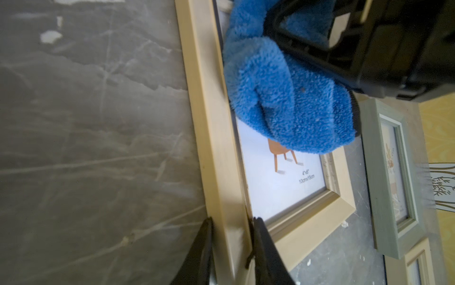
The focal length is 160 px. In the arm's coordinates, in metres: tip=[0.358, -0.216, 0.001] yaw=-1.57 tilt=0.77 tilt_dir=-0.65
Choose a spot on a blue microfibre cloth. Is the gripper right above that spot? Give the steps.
Blue microfibre cloth: at (285, 99)
Where the gripper would land: (227, 228)
Offset right in the image ≈ 0.026 m
Offset up in the image ≈ 0.072 m
Image right, in the arm's axes = (cos(yaw), sin(yaw)) = (cos(-1.57), sin(-1.57)) = (0.001, -1.000)
Image up, in the arm's axes = (-sin(yaw), cos(yaw)) = (1.000, 0.001)
Move = offset right · image right + offset up · image up = 0.026 · (0.001, -1.000) + 0.072 · (1.000, 0.001) = (0.072, -0.026) m
New position = tip + move = (0.358, -0.216) + (0.072, -0.026) = (0.430, -0.242) m
Length of the move = √(0.072² + (-0.026)²) = 0.077 m
Lined up (within 0.02 m)? 0.077 ≥ 0.02, so no
